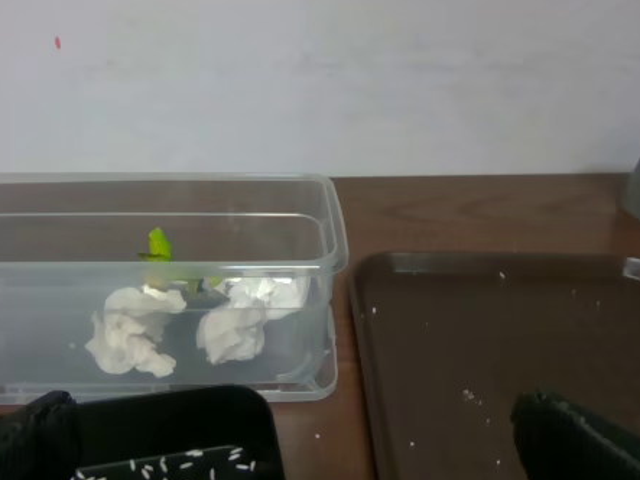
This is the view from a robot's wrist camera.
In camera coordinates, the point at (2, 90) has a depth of 51.4 centimeters.
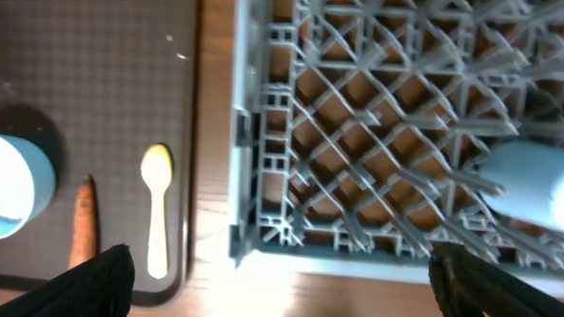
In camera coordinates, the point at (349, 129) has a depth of 33.7 centimeters.
